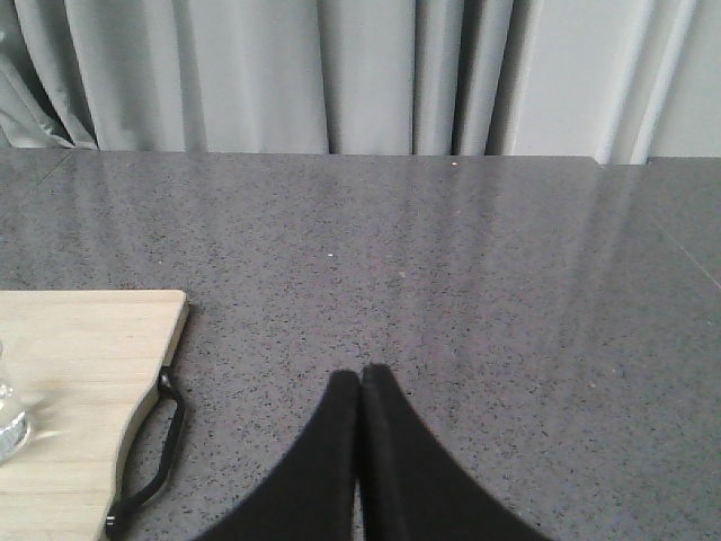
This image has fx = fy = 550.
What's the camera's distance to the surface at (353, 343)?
I'd estimate 41.8 cm.
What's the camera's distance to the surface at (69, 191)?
I'd estimate 61.4 cm.
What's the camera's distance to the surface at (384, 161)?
I'd estimate 70.9 cm.
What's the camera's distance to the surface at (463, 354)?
I'd estimate 41.1 cm.
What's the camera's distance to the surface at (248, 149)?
I'd estimate 73.8 cm.
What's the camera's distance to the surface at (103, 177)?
I'd estimate 64.3 cm.
